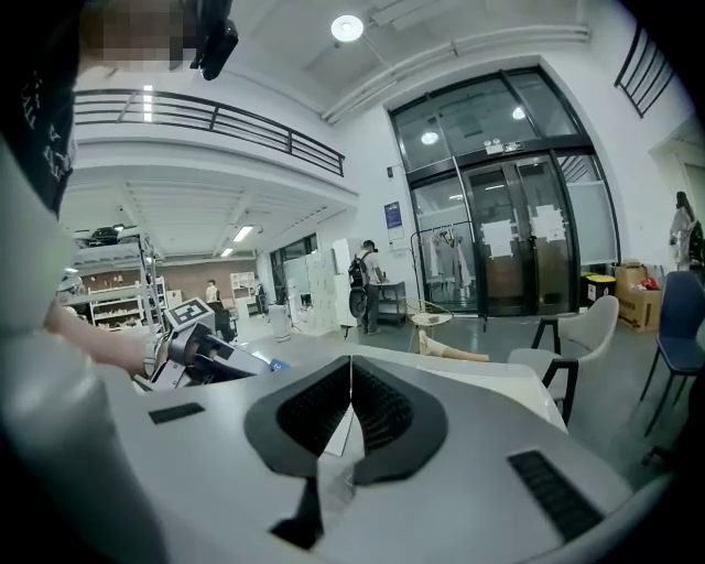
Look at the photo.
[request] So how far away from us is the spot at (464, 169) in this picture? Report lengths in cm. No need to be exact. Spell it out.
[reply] Two hundred eleven centimetres.
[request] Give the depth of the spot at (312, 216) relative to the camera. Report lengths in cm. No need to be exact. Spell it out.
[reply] Three hundred eighty-nine centimetres.
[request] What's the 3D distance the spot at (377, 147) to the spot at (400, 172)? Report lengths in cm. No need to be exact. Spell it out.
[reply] Seventy-nine centimetres.
